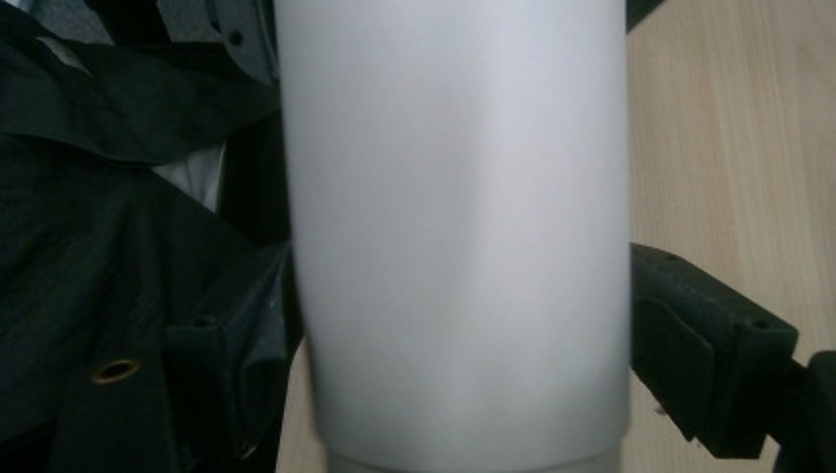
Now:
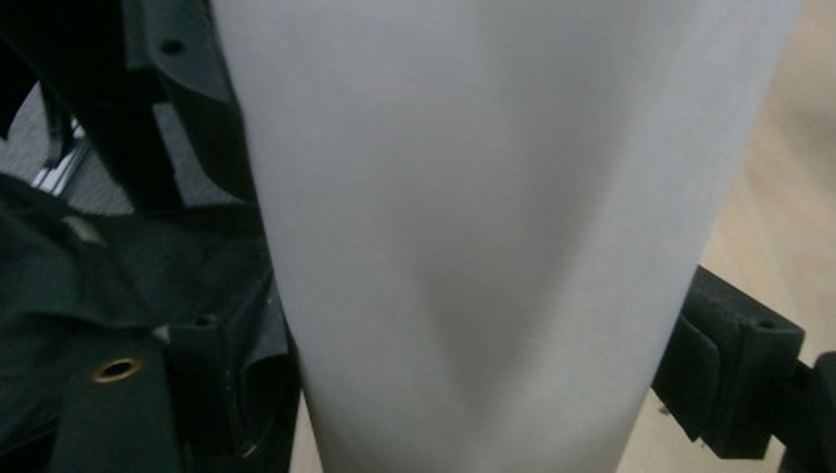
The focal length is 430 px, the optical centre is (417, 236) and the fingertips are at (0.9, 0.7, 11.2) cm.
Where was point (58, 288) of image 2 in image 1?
[45, 112]
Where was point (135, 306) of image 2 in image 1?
[131, 143]
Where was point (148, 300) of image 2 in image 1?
[144, 138]
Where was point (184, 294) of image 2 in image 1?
[182, 134]
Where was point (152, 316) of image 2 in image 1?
[151, 154]
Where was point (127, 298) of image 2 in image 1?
[121, 133]
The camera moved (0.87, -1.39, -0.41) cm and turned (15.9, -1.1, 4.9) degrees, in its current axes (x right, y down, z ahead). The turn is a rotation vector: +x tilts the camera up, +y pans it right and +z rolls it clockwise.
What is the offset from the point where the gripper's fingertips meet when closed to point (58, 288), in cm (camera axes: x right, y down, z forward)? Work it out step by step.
Match in image 1: (45, 112)
Lens distortion: small
Without the rotation = (45, 112) rotated by (-15.9, 1.1, -4.9) degrees = (66, 265)
Disparity in y = 265 - 288 = -23 px
Pixels from centre = 265 - 236 = 29 px
Depth = (focal length * move down - pixels from centre * move ahead) / disparity = (430 * (-1.39) - 29 * (-0.41)) / (-23) = (-597.7 - (-11.89)) / (-23) = -585.81 / (-23) = 25.5 cm
Right of the camera ≈ -21.5 cm
Down from the camera ≈ 3.1 cm
From the fingertips = (right, down, depth) - fingertips = (-21.5, 3.1, 25.5) - (0.9, 0.7, 11.2) = (-22.4, 2.4, 14.3) cm
Between the fingers? no
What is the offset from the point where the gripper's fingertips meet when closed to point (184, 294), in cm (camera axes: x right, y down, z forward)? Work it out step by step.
Match in image 1: (182, 134)
Lens distortion: small, but there's too little parallax to triangulate reliably
Estimated depth ≈ 29.3 cm
Right of the camera = (x - centre x) * depth / focal length = (184 - 417) * 29.3 / 430 = -15.9 cm
Down from the camera = (y - centre y) * depth / focal length = (294 - 236) * 29.3 / 430 = 4.0 cm
From the fingertips = (right, down, depth) - fingertips = (-15.9, 4.0, 29.3) - (0.9, 0.7, 11.2) = (-16.8, 3.3, 18.1) cm
Between the fingers? no
